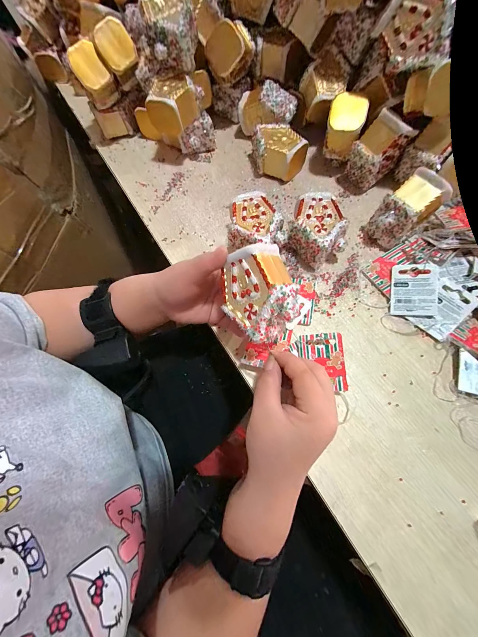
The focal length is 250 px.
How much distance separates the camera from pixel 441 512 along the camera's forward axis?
0.222 meters

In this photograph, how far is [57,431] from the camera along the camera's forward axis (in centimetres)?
20.4

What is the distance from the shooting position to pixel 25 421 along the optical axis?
19.1 centimetres

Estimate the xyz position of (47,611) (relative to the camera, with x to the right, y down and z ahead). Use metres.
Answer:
(-0.117, 0.179, 0.154)

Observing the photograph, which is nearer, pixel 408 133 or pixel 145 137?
pixel 408 133

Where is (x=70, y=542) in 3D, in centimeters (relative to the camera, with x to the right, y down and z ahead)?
(-12.2, 16.2, 18.3)

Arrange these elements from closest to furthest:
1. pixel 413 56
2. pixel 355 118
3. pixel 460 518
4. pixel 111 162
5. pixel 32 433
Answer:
pixel 32 433
pixel 460 518
pixel 413 56
pixel 355 118
pixel 111 162

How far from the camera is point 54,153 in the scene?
1.664ft

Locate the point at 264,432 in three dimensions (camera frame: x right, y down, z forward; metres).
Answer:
(0.020, 0.090, 0.201)

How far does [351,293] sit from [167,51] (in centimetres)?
39.3

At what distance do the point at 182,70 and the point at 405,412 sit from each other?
1.662 ft

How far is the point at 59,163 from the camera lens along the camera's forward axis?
51.8 centimetres

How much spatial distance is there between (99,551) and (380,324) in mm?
333

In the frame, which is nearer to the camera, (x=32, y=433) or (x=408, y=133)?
(x=32, y=433)

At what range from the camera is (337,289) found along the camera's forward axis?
31.2 centimetres

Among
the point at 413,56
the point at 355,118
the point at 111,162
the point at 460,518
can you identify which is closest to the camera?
the point at 460,518

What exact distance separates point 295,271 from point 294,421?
7.60 inches

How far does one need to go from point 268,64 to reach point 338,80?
0.118m

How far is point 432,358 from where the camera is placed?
0.904 feet

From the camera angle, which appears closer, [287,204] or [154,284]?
[154,284]

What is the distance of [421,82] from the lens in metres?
0.292

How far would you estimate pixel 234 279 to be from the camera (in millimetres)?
229

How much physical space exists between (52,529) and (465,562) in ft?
1.064
